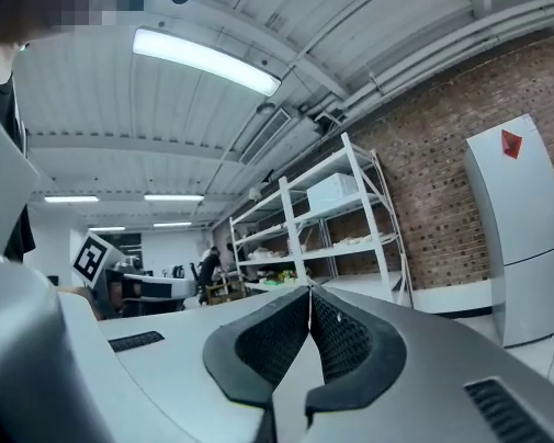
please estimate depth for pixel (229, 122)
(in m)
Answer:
2.069 m
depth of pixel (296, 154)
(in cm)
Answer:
252.7 cm
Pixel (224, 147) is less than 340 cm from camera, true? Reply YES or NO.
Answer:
YES
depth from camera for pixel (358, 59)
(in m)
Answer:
1.171 m
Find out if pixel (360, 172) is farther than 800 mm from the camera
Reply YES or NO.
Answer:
YES
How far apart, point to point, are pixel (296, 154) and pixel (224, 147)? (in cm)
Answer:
122.0 cm
